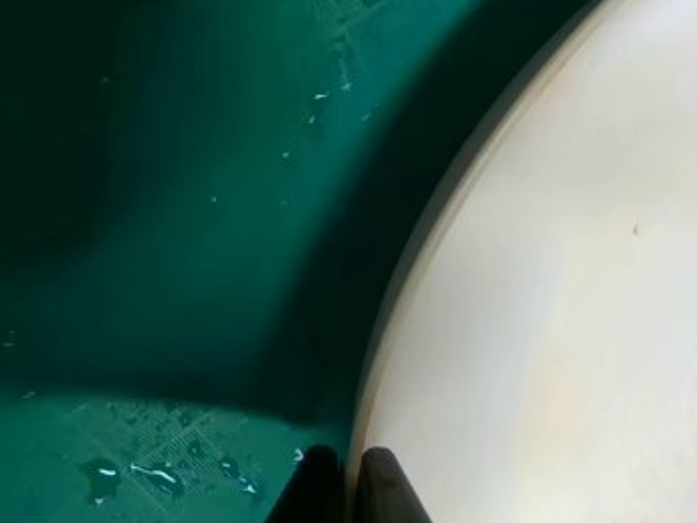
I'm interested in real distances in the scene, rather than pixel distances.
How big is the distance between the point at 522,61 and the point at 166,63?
50 millimetres

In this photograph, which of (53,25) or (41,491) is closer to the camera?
(53,25)

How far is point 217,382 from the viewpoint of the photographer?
0.328ft

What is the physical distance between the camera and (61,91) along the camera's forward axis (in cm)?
8.0

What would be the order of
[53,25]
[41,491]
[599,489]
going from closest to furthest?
[53,25]
[41,491]
[599,489]

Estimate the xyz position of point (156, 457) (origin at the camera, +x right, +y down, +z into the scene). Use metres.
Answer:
(-0.030, 0.030, 0.102)

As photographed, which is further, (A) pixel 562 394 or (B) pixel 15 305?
(A) pixel 562 394

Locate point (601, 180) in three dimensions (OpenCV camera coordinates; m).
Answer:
(0.040, -0.013, 0.103)

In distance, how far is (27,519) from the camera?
3.96 inches

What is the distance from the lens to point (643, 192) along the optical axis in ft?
0.348

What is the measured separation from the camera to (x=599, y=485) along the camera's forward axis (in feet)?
0.414

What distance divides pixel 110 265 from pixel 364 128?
4.0 centimetres

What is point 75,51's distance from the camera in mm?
78

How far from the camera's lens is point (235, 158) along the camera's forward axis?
8.8 cm

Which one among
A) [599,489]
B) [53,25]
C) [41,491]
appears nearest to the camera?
[53,25]

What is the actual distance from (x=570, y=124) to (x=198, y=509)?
8.5cm

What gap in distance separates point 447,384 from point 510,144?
0.132ft

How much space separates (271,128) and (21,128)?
0.102 ft

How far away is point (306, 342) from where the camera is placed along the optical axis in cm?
10.1

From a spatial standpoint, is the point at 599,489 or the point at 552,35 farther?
the point at 599,489

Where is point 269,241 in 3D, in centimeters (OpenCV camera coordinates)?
(-1.1, -0.3, 9.4)

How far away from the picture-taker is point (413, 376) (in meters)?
0.106
